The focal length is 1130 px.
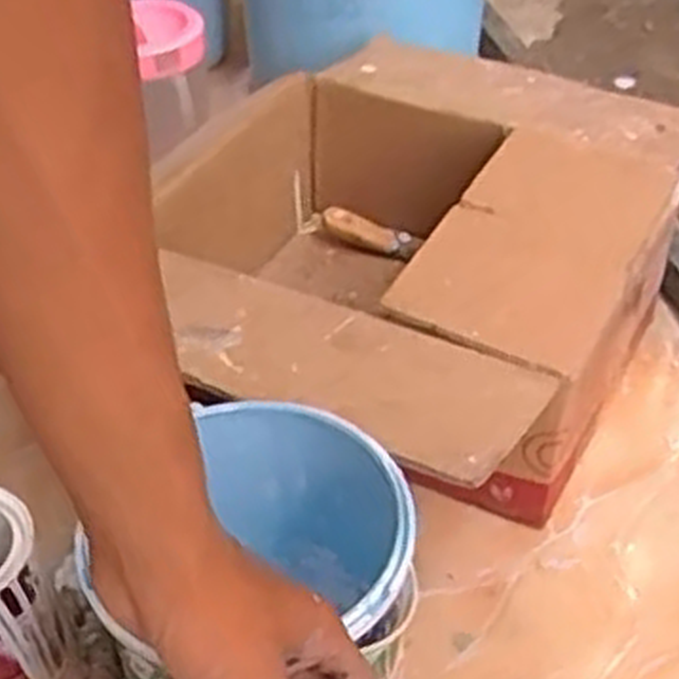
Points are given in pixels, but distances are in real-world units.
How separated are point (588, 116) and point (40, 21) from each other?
0.784 m

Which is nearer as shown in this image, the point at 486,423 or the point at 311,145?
the point at 486,423

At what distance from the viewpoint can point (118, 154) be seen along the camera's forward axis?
37.1 cm

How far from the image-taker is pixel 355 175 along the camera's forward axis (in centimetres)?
109.9

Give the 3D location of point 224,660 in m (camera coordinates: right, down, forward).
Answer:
(-0.045, 0.125, 0.429)

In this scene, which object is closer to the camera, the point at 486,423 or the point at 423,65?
the point at 486,423

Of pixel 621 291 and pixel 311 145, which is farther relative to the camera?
pixel 311 145

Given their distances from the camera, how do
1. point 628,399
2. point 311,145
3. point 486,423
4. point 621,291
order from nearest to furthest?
point 486,423 → point 621,291 → point 628,399 → point 311,145

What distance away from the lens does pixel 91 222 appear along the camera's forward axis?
1.219 feet

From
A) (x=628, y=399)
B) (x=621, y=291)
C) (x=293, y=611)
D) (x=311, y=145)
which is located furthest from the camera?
(x=311, y=145)

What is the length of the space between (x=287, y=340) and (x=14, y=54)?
440mm

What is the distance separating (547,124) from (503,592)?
0.437 meters

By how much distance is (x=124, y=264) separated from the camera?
38.4 cm

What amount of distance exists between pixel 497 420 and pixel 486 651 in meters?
0.177

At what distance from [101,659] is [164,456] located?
0.385 m

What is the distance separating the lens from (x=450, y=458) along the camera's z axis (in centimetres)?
65.8

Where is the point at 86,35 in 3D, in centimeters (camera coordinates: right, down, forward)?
(-7.6, -9.1, 35.2)

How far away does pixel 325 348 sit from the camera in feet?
2.514

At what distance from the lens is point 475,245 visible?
860mm

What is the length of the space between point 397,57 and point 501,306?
41.4 centimetres

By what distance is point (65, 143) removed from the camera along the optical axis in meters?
0.358

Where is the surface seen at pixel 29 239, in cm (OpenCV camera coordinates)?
(-10.0, -3.2, 37.0)

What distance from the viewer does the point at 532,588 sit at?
81.1cm
